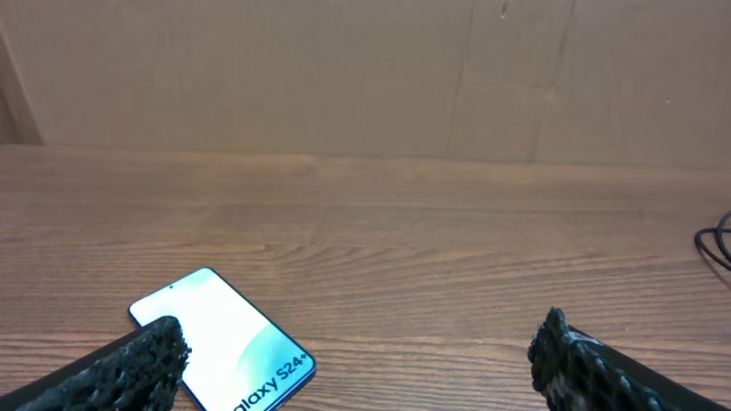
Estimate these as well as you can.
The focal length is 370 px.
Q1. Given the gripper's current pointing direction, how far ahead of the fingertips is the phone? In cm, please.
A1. 11.3 cm

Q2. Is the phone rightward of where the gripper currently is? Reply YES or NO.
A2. NO

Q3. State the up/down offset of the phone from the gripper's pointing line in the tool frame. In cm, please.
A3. Down 14.5 cm

